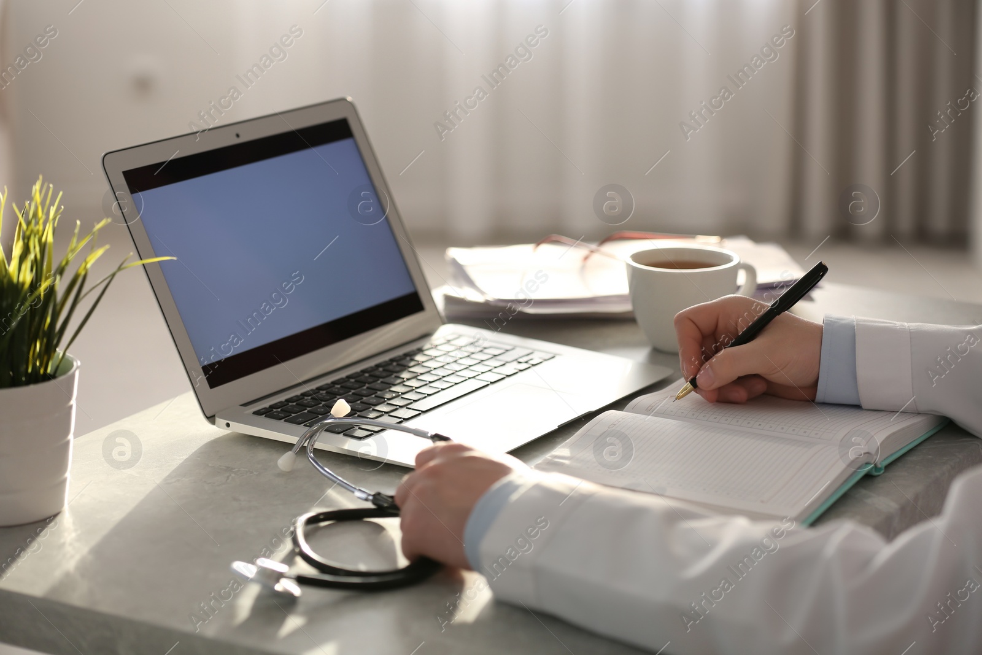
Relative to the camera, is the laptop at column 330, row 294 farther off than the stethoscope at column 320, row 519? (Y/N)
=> Y.
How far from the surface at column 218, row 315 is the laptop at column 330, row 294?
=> 103 mm.
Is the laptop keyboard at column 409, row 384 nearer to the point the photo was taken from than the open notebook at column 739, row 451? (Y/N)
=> N.
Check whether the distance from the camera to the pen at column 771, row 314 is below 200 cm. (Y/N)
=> Y.
